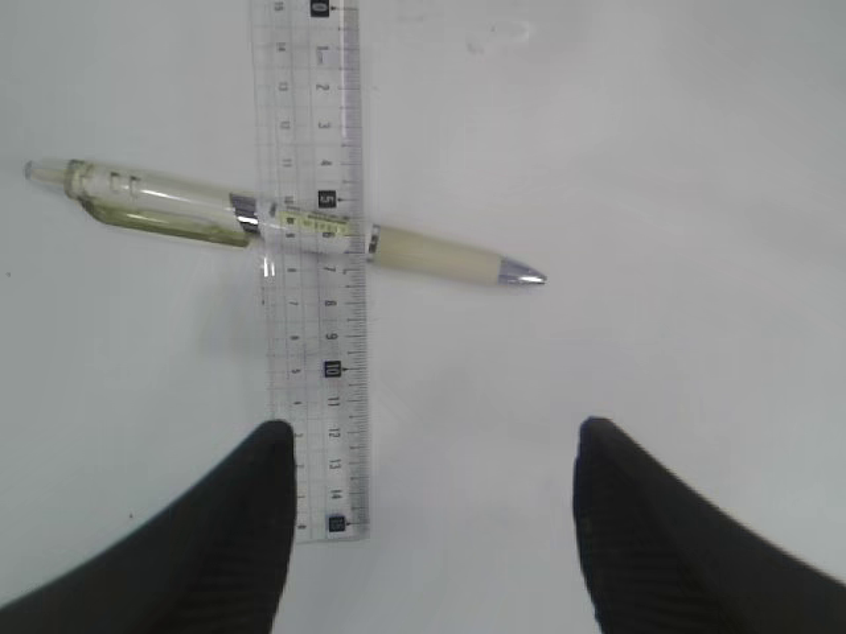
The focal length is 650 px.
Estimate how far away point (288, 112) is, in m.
0.181
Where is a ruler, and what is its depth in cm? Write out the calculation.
Location: (309, 208)
Opposite edges: (262, 271), (364, 267)
Size in pixels = sqrt((364 - 262)^2 + (271 - 267)^2) = 102 px
Real size ≈ 2.9 cm
Distance = focal length * real size / size in pixels = 650 * 2.9 / 102 = 18.5 cm
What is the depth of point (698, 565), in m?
0.074
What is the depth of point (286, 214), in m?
0.185
